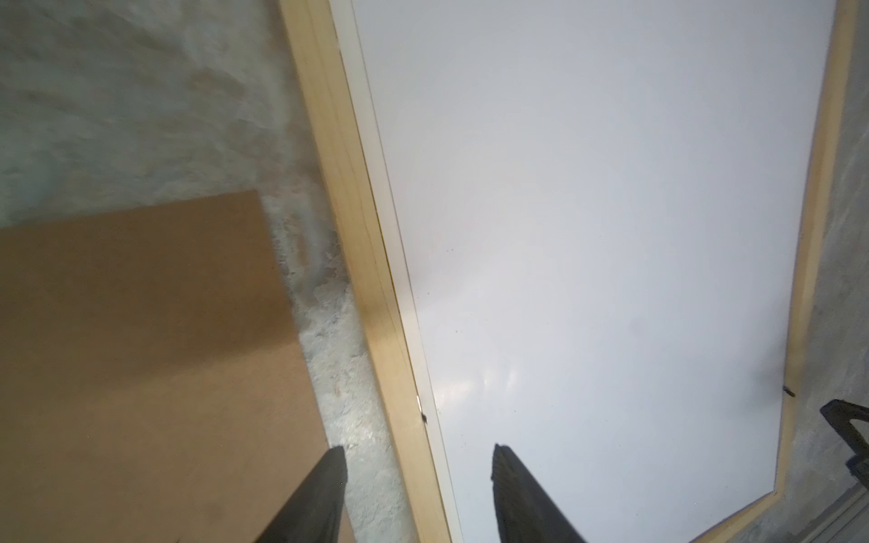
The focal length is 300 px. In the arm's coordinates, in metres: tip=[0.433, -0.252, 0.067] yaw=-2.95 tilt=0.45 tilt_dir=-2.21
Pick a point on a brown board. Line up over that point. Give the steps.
Brown board: at (164, 436)
Where the gripper would land: (380, 386)
Gap right in the picture ~ -0.084 m
Gap up in the picture ~ -0.006 m
Picture right, in the arm's axes = (cos(yaw), sin(yaw)) = (cos(-2.95), sin(-2.95)) = (-0.982, -0.190)
Picture up, in the arm's axes = (-sin(yaw), cos(yaw)) = (0.190, -0.982)
Move = gap right * picture right + gap up * picture up = -0.084 * (-0.982, -0.190) + (-0.006) * (0.190, -0.982) = (0.081, 0.022) m
New position = tip + move = (0.433, -0.252) + (0.081, 0.022) = (0.514, -0.230) m
Length of the move = sqrt(0.081**2 + 0.022**2) = 0.084 m
Lined up before the move (within 0.02 m)? 0.084 >= 0.02, so no
